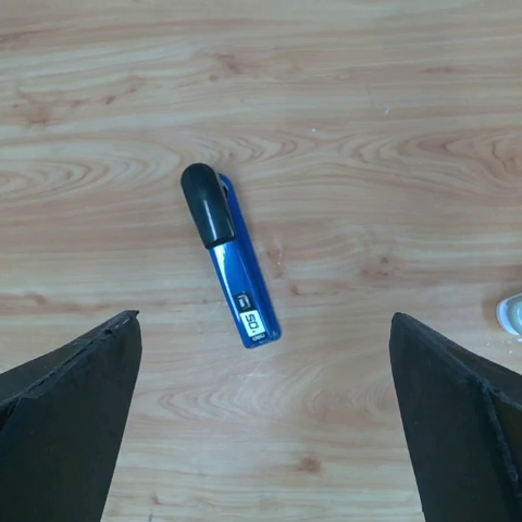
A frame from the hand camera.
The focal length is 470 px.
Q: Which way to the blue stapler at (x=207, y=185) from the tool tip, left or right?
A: left
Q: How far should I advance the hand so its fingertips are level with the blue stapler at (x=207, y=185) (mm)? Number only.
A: 182
